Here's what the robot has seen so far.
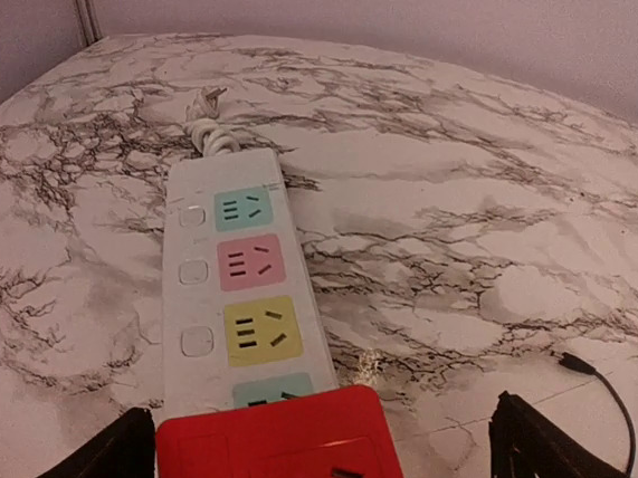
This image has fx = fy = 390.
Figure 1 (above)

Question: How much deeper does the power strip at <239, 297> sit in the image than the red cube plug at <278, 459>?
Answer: about 10.2 centimeters

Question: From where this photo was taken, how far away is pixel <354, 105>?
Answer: about 37.7 centimeters

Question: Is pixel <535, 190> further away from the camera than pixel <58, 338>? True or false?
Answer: true

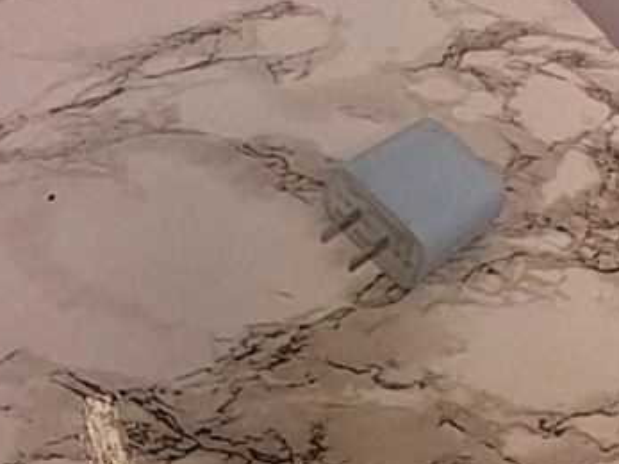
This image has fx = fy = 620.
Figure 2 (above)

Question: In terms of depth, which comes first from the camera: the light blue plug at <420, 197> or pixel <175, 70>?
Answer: the light blue plug at <420, 197>

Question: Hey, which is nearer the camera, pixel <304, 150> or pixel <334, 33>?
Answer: pixel <304, 150>

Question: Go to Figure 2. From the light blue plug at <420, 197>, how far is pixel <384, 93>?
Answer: about 8.0 centimeters

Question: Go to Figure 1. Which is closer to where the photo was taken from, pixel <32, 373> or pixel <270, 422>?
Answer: pixel <270, 422>

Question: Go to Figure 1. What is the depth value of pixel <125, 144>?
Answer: about 33.3 centimeters

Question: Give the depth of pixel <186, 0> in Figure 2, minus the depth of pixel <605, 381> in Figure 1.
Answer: 9.1 centimeters

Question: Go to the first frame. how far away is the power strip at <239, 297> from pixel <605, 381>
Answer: about 22.1 centimeters

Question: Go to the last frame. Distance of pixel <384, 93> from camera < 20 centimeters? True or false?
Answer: false

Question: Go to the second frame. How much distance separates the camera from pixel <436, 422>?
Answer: about 17.0 centimeters

